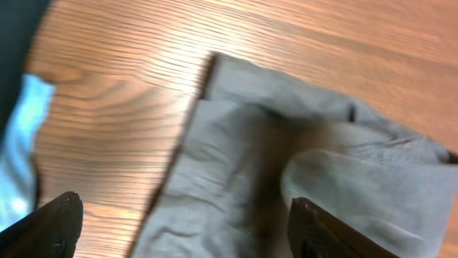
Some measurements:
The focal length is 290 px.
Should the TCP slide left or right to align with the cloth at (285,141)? right
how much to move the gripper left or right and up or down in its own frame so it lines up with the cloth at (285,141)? 4.1 inches to the right; 3.7 inches down
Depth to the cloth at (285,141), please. 11.9 inches
